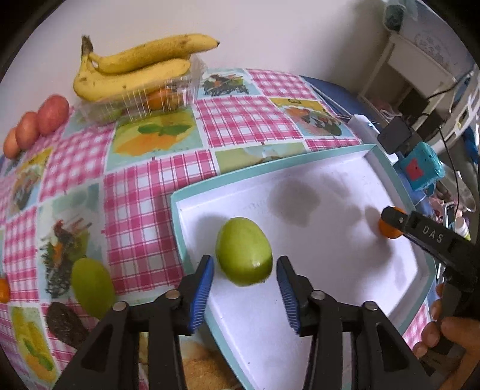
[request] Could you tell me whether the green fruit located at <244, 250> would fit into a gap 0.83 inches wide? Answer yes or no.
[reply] No.
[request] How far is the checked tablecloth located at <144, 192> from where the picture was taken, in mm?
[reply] Approximately 159 millimeters.
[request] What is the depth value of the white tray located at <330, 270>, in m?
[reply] Approximately 0.157 meters.
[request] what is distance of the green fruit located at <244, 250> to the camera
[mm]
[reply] Approximately 104 millimeters.
